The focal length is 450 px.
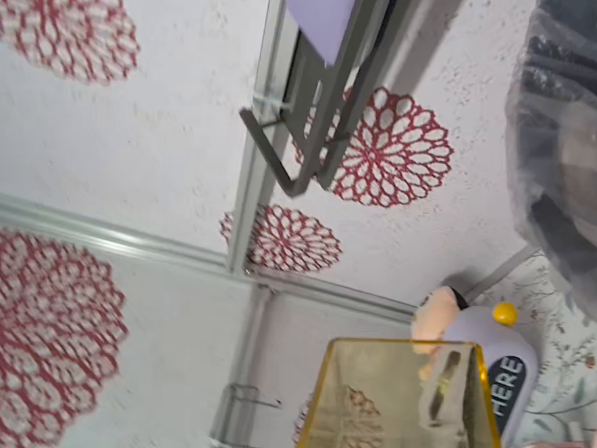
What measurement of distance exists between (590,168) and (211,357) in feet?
2.490

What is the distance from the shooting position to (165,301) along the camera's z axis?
86.7cm

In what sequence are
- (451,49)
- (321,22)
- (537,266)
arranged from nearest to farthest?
(321,22), (451,49), (537,266)

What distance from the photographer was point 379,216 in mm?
699

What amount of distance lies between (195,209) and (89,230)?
0.697ft

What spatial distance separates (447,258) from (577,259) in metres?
0.639

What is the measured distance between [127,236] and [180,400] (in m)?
0.282

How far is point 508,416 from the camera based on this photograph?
53.0cm

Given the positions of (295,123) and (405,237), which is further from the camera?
(405,237)

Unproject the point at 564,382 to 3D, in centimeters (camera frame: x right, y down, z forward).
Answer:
(31.8, 17.7, 47.9)

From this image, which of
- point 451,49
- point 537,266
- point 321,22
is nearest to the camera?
point 321,22

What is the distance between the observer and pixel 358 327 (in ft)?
3.007

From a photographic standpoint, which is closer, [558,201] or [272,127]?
[558,201]

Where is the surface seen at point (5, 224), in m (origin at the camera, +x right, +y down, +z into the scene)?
(-0.471, 0.008, 0.880)

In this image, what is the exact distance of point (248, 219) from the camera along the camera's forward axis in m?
0.716

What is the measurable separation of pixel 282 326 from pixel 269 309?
0.128 feet

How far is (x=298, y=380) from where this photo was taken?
844mm

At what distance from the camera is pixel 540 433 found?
49.7cm

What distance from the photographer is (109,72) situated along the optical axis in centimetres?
58.0

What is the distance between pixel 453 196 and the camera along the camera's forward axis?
2.042ft

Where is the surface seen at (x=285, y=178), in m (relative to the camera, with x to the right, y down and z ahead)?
(-0.009, -0.042, 0.490)

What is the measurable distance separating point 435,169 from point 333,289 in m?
0.390
